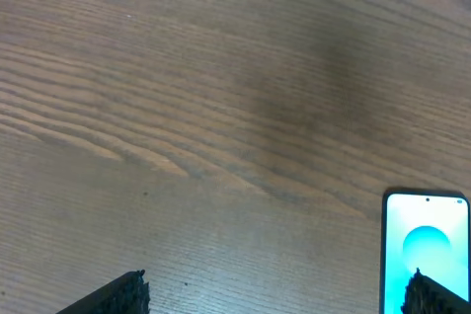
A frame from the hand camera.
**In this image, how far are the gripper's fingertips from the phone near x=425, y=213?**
Roughly 228 mm

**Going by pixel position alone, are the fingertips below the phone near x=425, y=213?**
Yes

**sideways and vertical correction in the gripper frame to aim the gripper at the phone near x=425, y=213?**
130 mm to the right and 80 mm down

